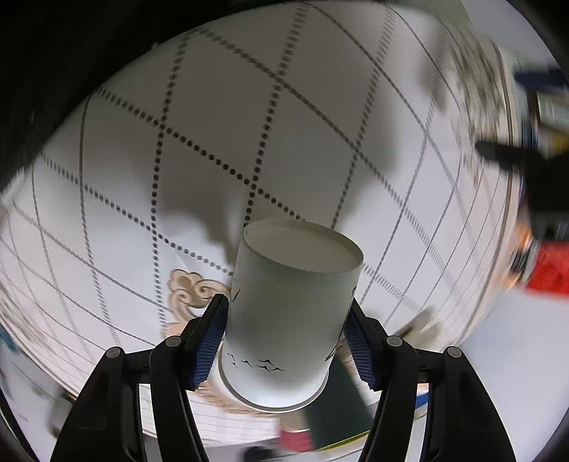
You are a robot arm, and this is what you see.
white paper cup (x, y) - <288, 313>
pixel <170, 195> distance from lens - 4.5 in
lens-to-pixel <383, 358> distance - 2.6 in
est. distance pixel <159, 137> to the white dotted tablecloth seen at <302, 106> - 3.3 in
